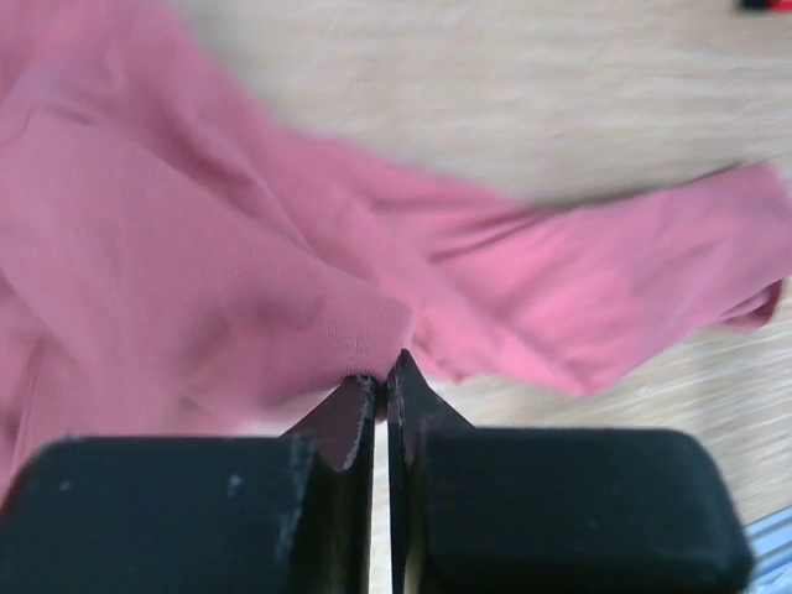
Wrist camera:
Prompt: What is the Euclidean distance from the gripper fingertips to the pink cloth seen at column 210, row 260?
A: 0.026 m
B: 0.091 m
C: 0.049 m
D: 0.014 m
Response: B: 0.091 m

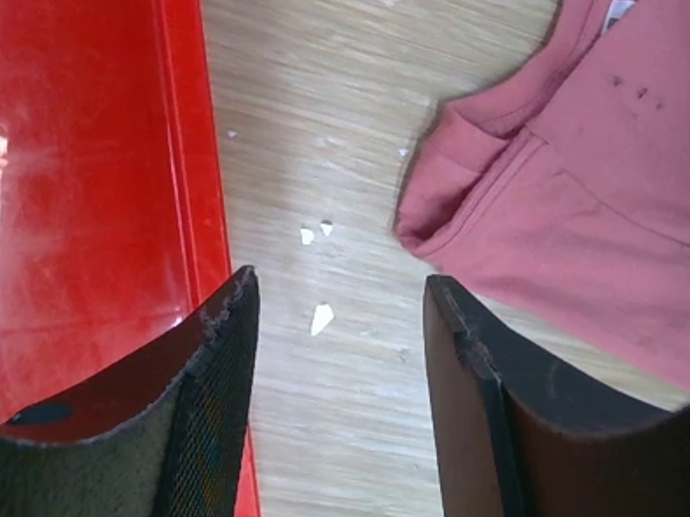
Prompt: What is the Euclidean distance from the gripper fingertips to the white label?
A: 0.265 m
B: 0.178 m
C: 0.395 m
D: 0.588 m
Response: A: 0.265 m

